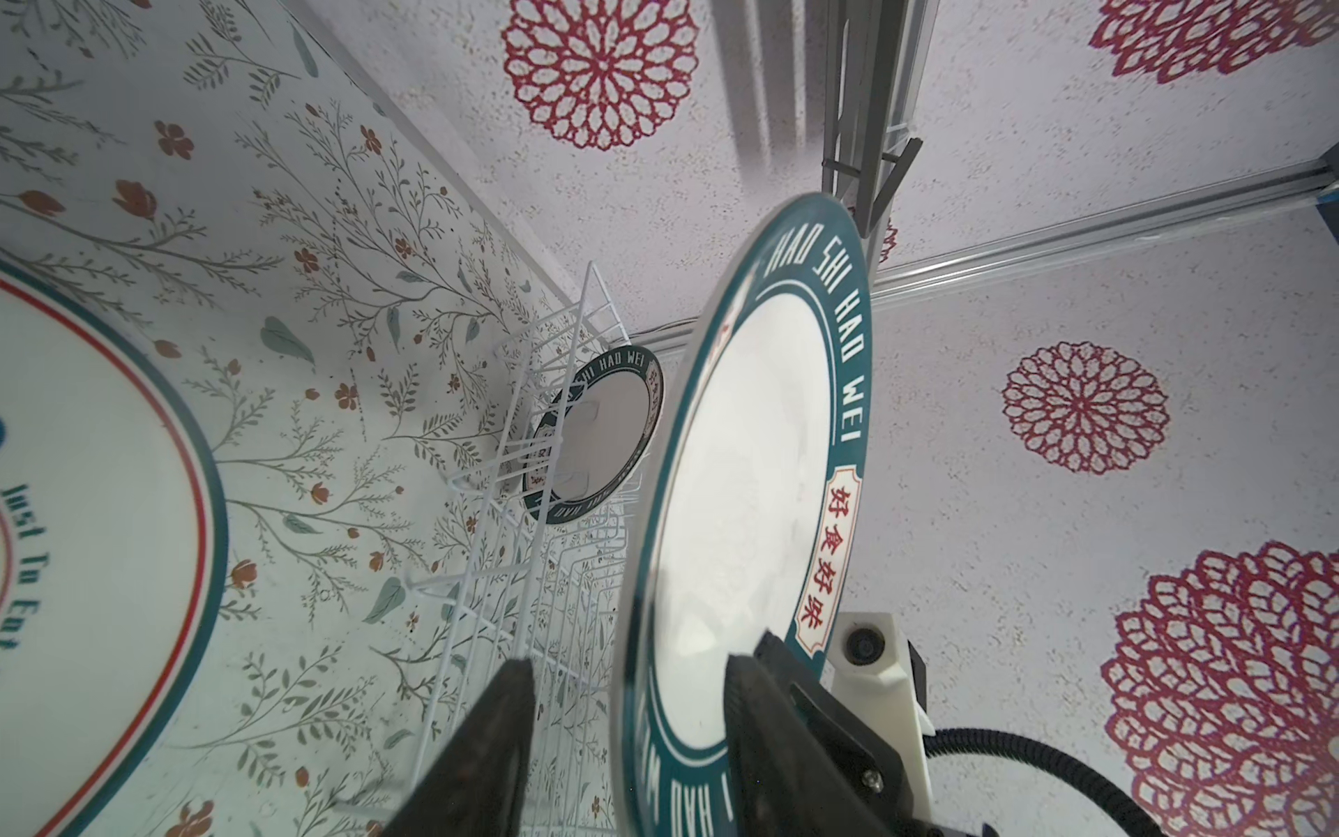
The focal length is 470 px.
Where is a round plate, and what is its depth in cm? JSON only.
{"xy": [114, 524], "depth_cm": 18.8}
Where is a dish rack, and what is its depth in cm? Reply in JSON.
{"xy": [551, 597], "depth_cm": 48.9}
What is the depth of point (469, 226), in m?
0.467
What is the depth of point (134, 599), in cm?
18.7
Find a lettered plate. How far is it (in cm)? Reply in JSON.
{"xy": [616, 393], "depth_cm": 45.8}
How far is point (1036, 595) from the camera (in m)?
0.594
